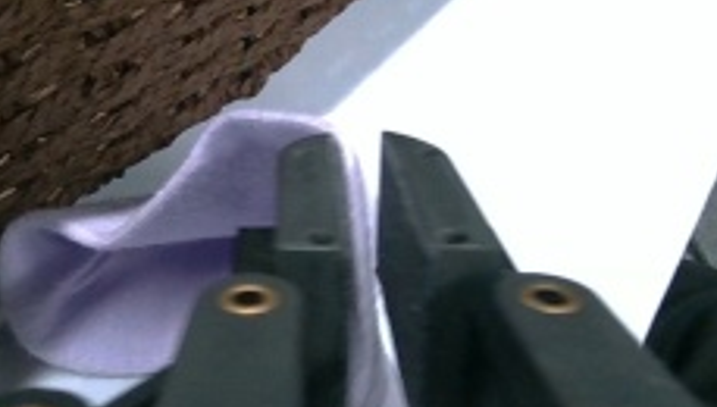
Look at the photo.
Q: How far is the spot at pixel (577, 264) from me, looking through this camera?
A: 201 mm.
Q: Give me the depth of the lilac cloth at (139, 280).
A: 155 mm.
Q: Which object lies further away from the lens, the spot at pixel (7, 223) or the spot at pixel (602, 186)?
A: The spot at pixel (602, 186).
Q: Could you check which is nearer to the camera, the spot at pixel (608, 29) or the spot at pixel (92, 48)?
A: The spot at pixel (92, 48).
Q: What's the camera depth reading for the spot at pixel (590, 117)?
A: 236 mm.
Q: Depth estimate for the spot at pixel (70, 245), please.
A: 148 mm.
